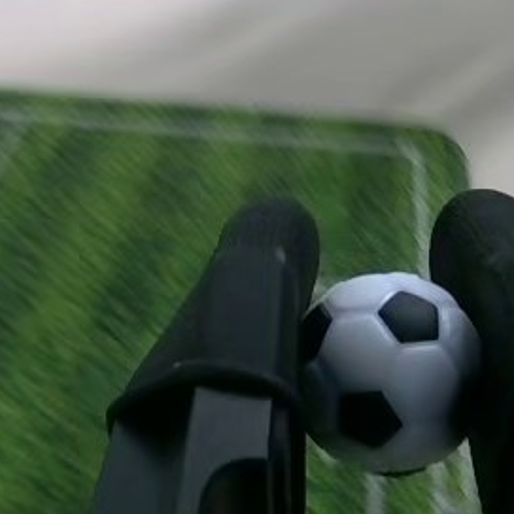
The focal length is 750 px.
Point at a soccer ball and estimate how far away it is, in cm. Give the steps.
Location: (390, 348)
Edges: (390, 274), (390, 473)
Apparent size = 473 - 274 = 199 px
Physical size: about 2.1 cm
Distance = focal length * physical size / apparent size = 750 * 2.1 / 199 = 7.9 cm
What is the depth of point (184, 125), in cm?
19.0
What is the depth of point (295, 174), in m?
0.176
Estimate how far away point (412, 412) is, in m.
0.075
